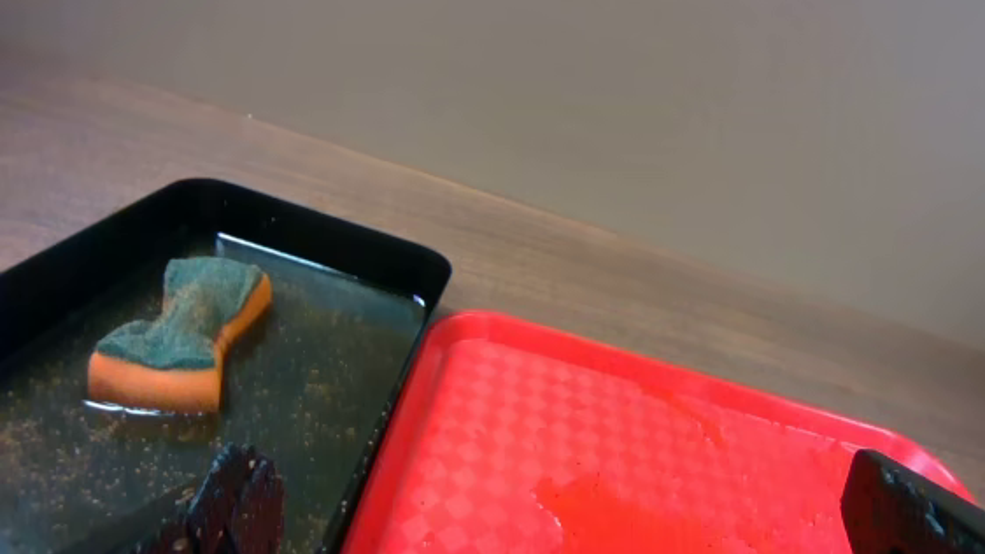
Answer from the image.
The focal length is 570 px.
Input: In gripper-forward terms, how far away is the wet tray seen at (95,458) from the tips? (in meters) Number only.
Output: 0.110
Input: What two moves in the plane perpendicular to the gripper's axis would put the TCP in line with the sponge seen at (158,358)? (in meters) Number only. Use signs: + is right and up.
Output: [-0.183, -0.072]
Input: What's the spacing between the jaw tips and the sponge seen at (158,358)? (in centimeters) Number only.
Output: 24.3
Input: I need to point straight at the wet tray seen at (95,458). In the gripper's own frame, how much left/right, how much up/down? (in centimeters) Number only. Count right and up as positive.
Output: [-19.8, -10.0]
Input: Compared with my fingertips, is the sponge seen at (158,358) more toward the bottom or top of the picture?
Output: top
